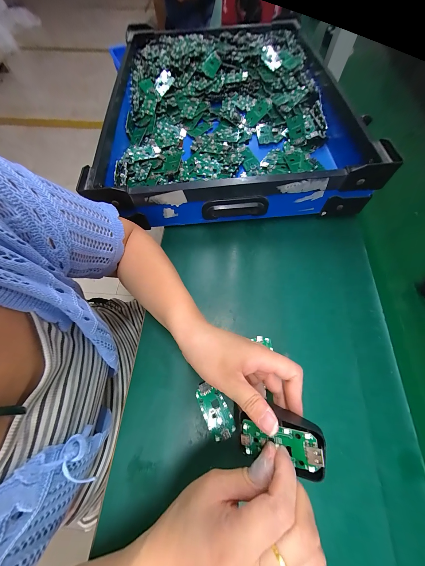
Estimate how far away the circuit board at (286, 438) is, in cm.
17.2
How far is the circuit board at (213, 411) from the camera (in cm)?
25.3
